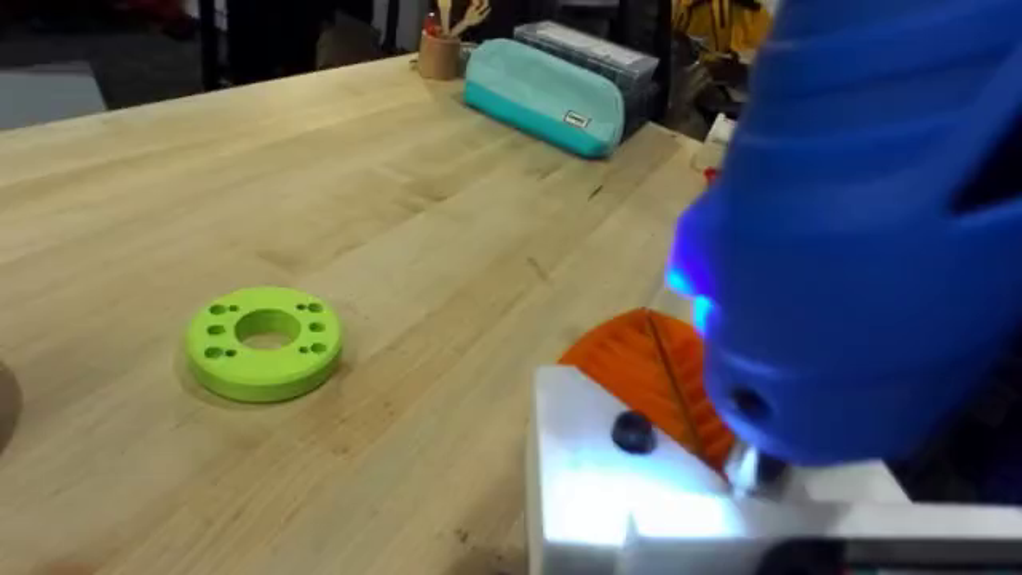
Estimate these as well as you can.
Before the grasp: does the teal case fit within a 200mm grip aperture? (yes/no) Yes.
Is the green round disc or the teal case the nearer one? The green round disc.
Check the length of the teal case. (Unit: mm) About 209mm.
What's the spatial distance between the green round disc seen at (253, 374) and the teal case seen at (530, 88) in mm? About 512mm.
